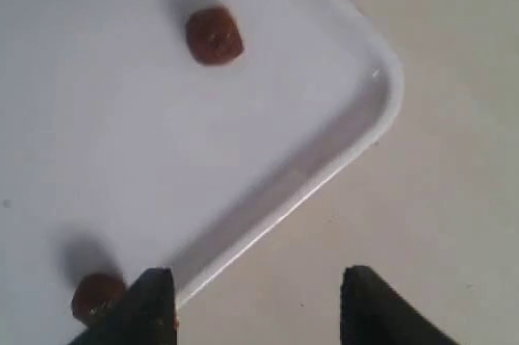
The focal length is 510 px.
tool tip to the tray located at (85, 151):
152 mm
